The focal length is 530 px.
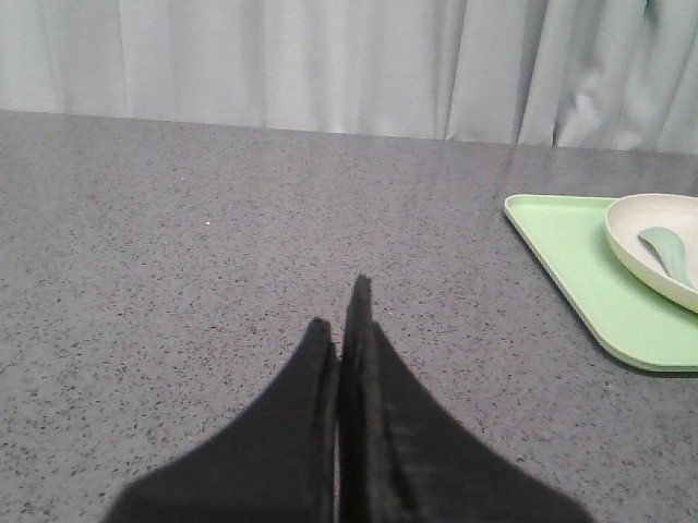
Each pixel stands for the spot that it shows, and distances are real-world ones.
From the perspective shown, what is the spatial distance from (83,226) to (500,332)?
0.374 meters

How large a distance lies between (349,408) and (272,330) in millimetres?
294

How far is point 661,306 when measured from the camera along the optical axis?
454 millimetres

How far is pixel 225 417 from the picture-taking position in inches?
12.44

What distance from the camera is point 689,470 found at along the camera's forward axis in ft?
1.030

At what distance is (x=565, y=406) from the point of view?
1.141ft

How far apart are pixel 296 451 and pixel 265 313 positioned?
342 millimetres

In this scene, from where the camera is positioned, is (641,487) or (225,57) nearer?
(641,487)

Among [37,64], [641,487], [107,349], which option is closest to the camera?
[641,487]

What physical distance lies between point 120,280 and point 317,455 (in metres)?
0.394

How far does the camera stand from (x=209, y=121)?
758mm

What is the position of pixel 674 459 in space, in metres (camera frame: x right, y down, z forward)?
(0.193, 0.132, 0.320)

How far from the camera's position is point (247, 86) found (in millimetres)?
742

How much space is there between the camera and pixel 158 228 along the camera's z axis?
0.499 metres

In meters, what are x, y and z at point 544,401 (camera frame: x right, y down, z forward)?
(0.127, 0.107, 0.351)

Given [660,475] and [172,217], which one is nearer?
[660,475]

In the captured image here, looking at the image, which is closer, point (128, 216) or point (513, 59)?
point (128, 216)

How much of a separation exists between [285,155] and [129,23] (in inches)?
10.18

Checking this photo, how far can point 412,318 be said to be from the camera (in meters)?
0.413

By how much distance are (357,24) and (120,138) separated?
0.339m

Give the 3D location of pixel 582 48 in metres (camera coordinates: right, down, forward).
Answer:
(0.327, -0.265, 0.757)

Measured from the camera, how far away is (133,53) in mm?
703

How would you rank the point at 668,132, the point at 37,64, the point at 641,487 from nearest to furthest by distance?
the point at 641,487 < the point at 37,64 < the point at 668,132
